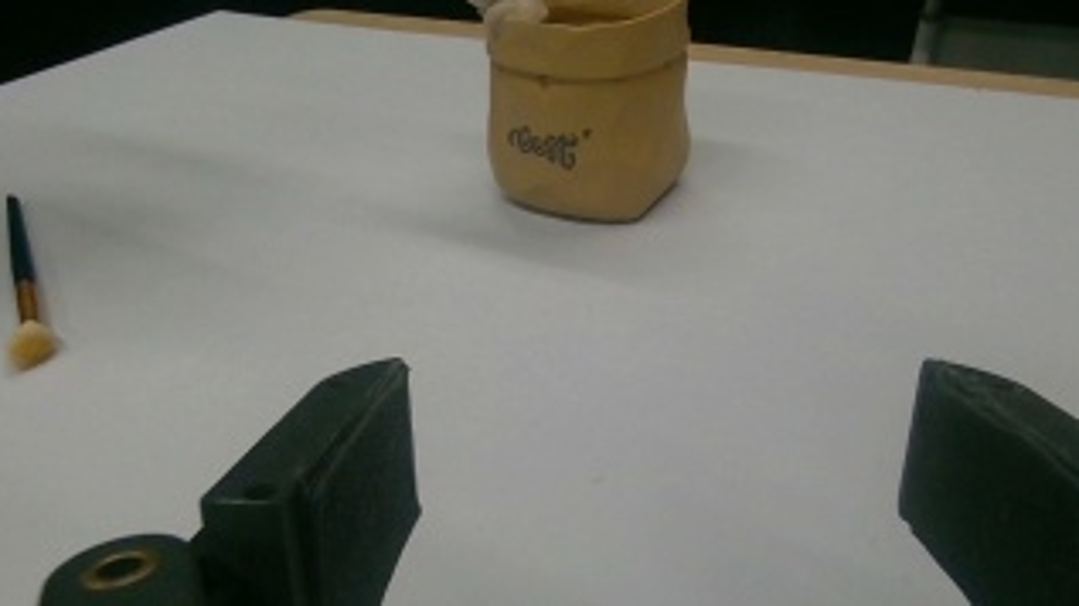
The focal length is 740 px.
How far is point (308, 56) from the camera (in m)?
0.51
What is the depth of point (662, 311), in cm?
25.4
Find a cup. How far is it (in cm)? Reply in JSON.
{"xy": [590, 97], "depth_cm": 26.6}
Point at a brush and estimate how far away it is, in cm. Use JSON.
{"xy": [25, 294], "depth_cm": 28.2}
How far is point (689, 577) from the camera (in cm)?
17.2
